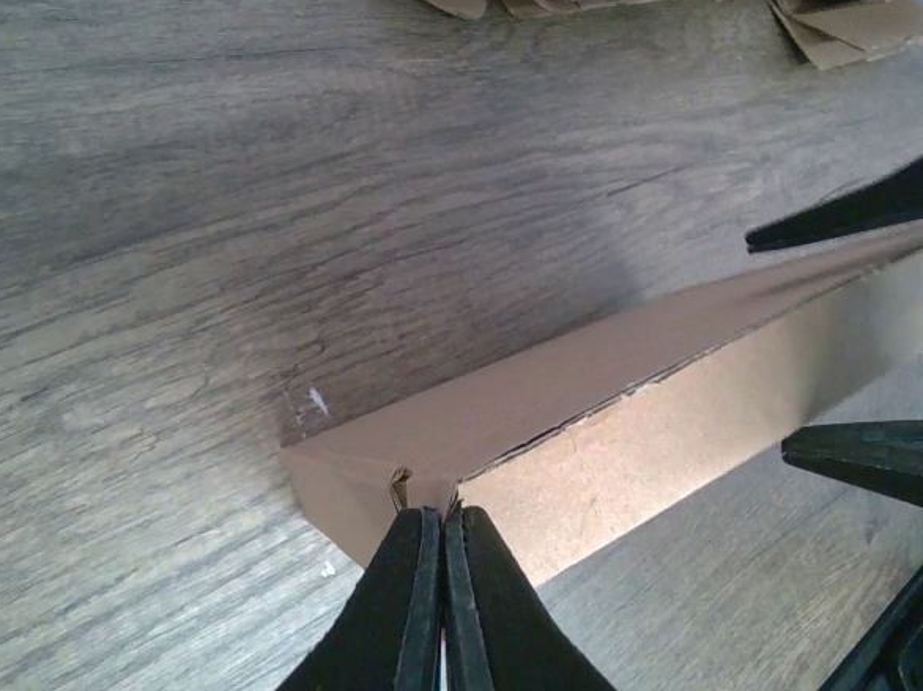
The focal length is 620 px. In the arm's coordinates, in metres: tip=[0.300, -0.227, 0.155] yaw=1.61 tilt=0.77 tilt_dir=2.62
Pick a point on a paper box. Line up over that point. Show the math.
Paper box: pixel (577, 438)
Where the gripper would land: (257, 486)
Gap right in the image ~ 0.035 m
Gap up in the image ~ 0.016 m
Image right, in the arm's axes = (cos(yaw), sin(yaw)) = (cos(1.61), sin(1.61)) = (-0.039, 0.999)
Image up, in the arm's axes = (-sin(yaw), cos(yaw)) = (-0.999, -0.039)
Move = gap right * image right + gap up * image up = 0.035 * (-0.039, 0.999) + 0.016 * (-0.999, -0.039) = (-0.017, 0.034) m
Target = tip + move = (0.300, -0.227) + (-0.017, 0.034) = (0.283, -0.193) m
Length of the move = sqrt((-0.017)**2 + 0.034**2) = 0.038 m
Already lined up (within 0.02 m)? 0.038 >= 0.02, so no
